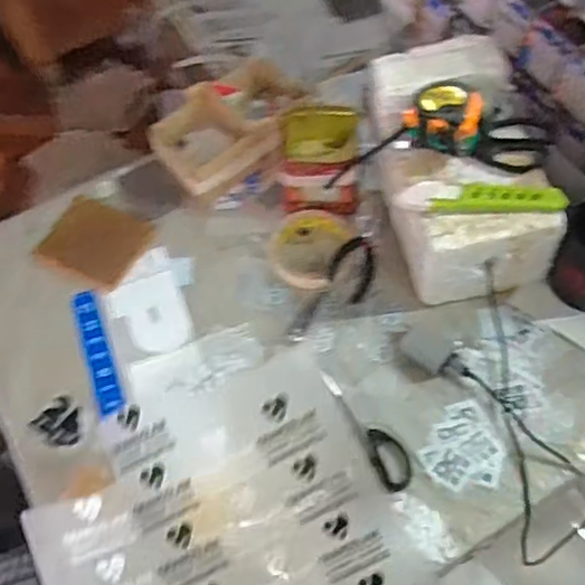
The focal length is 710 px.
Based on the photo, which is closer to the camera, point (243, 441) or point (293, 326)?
point (243, 441)

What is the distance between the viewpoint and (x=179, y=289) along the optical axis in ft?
2.650

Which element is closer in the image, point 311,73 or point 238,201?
point 238,201

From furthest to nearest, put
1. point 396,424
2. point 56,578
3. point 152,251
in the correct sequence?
point 152,251, point 396,424, point 56,578

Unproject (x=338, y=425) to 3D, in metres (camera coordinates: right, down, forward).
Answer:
(0.039, 0.112, 0.592)

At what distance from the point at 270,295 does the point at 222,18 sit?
49.8cm

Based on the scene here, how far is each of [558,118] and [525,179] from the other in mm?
159

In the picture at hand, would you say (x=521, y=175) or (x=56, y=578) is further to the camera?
(x=521, y=175)

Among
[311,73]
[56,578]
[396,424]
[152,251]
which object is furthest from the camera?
[311,73]

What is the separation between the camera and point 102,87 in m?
1.946

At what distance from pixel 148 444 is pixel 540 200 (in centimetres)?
43.4

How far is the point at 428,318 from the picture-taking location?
0.723 metres

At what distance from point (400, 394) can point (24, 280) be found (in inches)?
17.16

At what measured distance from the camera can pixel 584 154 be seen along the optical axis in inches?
31.39

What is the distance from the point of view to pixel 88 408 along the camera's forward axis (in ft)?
2.407

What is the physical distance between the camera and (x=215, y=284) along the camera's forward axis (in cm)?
80.8

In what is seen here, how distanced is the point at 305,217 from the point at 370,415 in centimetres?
25.7

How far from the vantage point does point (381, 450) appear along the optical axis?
26.79 inches

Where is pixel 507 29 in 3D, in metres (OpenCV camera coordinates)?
(0.254, -0.311, 0.834)

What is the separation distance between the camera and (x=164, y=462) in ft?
2.080

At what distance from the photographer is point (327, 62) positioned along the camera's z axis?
0.988 meters

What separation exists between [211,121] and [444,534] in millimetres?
553

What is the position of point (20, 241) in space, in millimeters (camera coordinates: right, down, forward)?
(-308, -58, 822)
